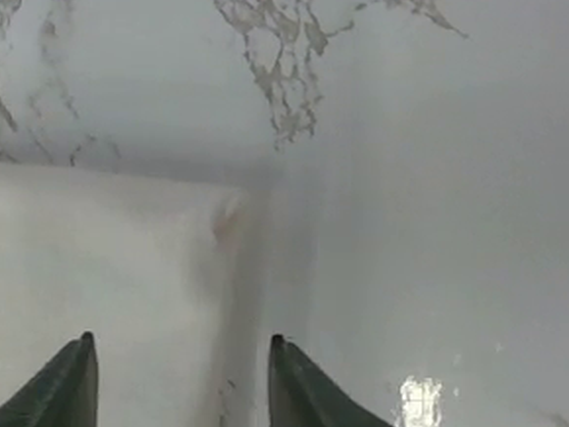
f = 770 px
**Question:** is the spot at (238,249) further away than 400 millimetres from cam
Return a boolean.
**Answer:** false

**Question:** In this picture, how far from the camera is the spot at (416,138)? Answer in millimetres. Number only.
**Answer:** 213

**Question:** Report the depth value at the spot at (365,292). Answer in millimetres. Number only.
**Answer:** 214

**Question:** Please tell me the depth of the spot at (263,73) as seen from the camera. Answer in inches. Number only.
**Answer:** 8

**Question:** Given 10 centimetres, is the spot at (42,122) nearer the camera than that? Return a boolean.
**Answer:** false

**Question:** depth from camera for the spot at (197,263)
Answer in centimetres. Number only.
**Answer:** 22

